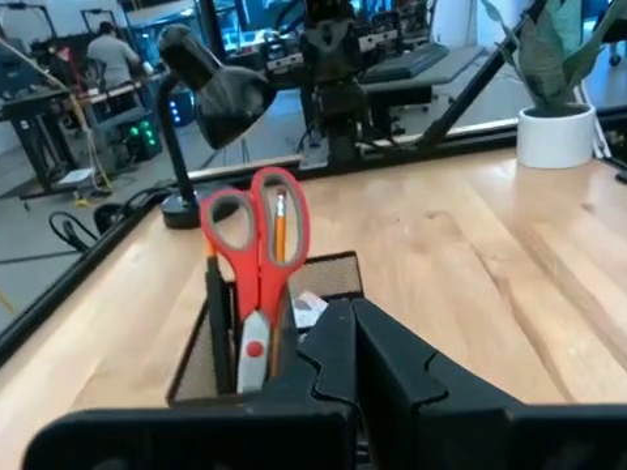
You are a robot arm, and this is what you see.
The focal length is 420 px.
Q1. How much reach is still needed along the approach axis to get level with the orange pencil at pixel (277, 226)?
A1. 16.9 cm

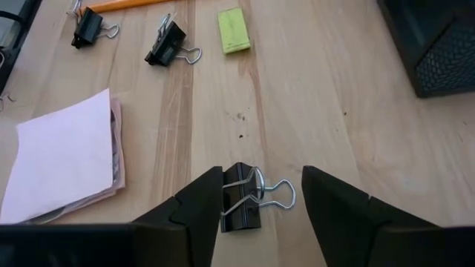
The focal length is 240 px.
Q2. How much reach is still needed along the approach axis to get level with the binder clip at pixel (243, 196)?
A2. 1.5 cm

